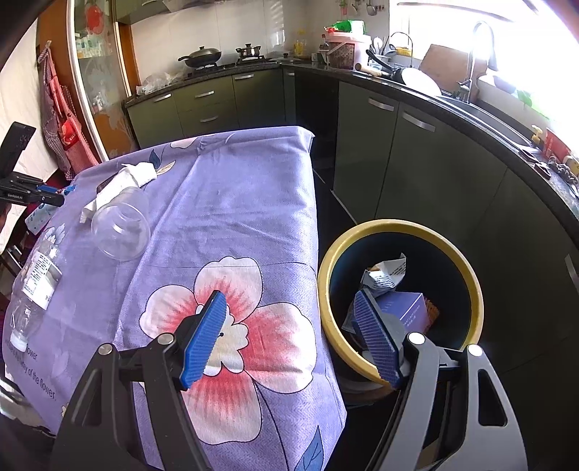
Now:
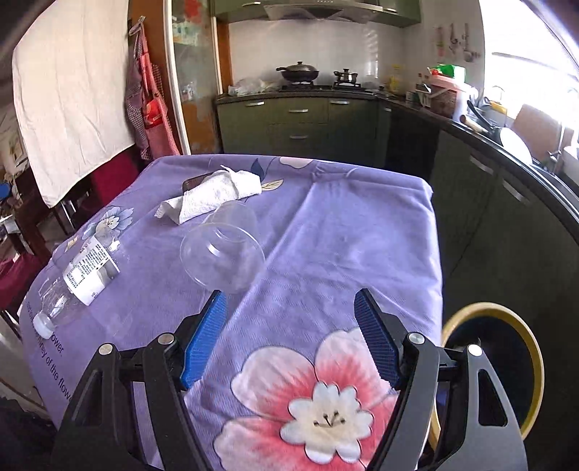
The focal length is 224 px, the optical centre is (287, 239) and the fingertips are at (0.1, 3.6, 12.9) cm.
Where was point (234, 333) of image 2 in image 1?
[138, 284]
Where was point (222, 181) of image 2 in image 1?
[123, 177]
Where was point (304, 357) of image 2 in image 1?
[186, 288]
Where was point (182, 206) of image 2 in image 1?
[96, 206]
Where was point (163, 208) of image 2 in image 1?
[84, 214]
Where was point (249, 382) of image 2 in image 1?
[151, 317]
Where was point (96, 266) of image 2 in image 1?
[42, 272]
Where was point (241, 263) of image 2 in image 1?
[140, 234]
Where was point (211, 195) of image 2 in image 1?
[116, 191]
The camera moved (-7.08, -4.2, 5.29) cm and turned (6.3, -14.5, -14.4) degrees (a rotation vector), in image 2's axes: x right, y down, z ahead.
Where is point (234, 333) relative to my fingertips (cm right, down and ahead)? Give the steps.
In image 1: (138, 284)
Lens distortion: too large to triangulate
Depth by eye ~ 17.4 cm
Right of the camera ~ -4.5 cm
Down from the camera ~ 8.0 cm
Offset = (right, down, depth) - fingertips = (-4.5, 8.0, 17.4) - (0.1, 3.6, 12.9) = (-4.6, 4.4, 4.5) cm
Between the fingers? no
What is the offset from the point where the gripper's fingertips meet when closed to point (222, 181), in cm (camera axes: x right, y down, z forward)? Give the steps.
In image 1: (123, 177)
Lens distortion: too large to triangulate
Depth by eye ~ 32.3 cm
Right of the camera ~ -10.0 cm
Down from the camera ~ -8.8 cm
Offset = (right, down, depth) - fingertips = (-10.0, -8.8, 32.3) - (0.1, 3.6, 12.9) = (-10.1, -12.4, 19.4) cm
Between the fingers? no
